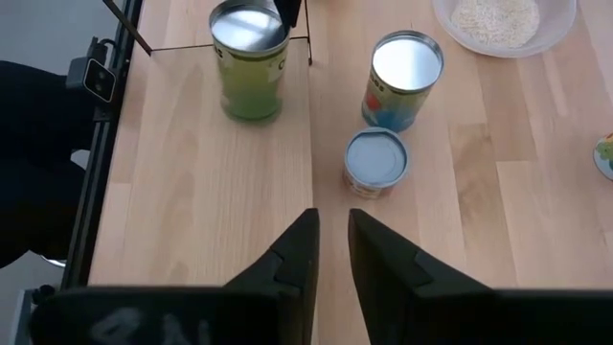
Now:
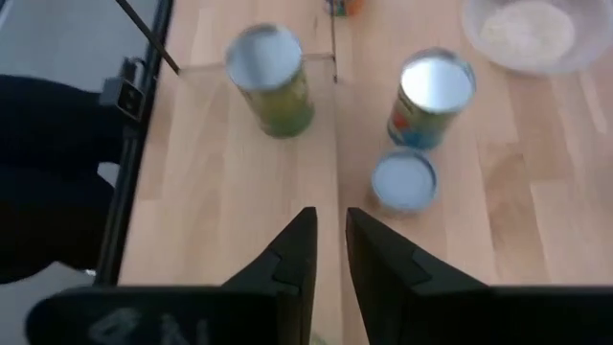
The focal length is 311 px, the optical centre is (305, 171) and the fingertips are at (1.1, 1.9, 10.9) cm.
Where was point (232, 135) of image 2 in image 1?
[205, 118]
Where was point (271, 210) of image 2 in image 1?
[245, 195]
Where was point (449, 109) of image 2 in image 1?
[419, 88]
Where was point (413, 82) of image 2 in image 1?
[383, 62]
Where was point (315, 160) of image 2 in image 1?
[290, 140]
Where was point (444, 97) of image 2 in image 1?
[414, 76]
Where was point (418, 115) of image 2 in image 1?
[388, 94]
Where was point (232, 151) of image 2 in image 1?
[205, 134]
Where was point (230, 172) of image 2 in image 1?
[203, 156]
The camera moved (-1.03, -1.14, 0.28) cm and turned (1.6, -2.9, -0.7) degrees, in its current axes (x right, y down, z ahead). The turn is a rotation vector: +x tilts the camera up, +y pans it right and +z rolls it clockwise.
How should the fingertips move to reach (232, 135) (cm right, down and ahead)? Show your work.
In image 1: (205, 118)
Lens distortion: small
Corrected for the turn = (205, 118) rotated by (-1.6, 2.9, 0.7) degrees = (223, 127)
Shift in x = 223 - 232 = -9 px, too small to triangulate
Depth: about 35.3 cm
Right of the camera = (x - centre x) * depth / focal length = (232 - 305) * 35.3 / 311 = -8.3 cm
Down from the camera = (y - centre y) * depth / focal length = (135 - 171) * 35.3 / 311 = -4.1 cm
Offset = (right, down, depth) - fingertips = (-8.3, -4.1, 35.3) - (1.1, 1.9, 10.9) = (-9.4, -6.0, 24.4) cm
Is that point where the fingertips would close? no
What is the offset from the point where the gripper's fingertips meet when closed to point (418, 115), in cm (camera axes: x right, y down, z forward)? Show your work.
In image 1: (388, 94)
Lens distortion: small, but there's too little parallax to triangulate reliably
Depth: about 29.4 cm
Right of the camera = (x - centre x) * depth / focal length = (418 - 305) * 29.4 / 311 = 10.7 cm
Down from the camera = (y - centre y) * depth / focal length = (115 - 171) * 29.4 / 311 = -5.3 cm
Offset = (right, down, depth) - fingertips = (10.7, -5.3, 29.4) - (1.1, 1.9, 10.9) = (9.6, -7.2, 18.5) cm
Is that point where the fingertips would close? no
